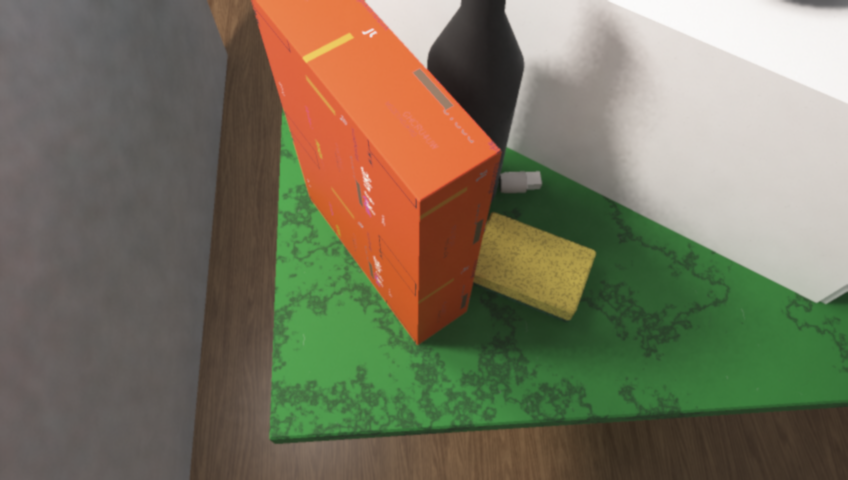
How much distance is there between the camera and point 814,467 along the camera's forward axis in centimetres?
125.6

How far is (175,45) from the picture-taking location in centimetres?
128.3

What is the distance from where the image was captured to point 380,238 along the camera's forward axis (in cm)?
47.5

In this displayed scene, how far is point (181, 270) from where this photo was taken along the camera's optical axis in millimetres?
1248

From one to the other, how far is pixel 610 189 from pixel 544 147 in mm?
79

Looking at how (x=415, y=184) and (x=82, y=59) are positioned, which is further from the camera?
(x=82, y=59)

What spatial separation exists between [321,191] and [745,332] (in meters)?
0.417

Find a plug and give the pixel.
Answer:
(519, 181)

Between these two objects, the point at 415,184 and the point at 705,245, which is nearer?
the point at 415,184

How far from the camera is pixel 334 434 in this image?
21.77 inches

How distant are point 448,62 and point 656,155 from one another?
22.2 centimetres

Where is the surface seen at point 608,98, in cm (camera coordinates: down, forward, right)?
(-12.2, 54.6, 15.9)

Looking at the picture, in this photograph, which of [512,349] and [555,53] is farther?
[512,349]

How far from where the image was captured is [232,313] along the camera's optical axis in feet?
4.524

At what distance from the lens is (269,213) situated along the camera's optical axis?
4.880 feet

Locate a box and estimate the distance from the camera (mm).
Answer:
(383, 154), 357 mm

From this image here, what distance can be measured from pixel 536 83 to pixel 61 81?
2.069 ft

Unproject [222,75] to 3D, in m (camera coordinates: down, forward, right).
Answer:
(-0.422, 1.631, -0.517)

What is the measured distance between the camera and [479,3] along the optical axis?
425 millimetres
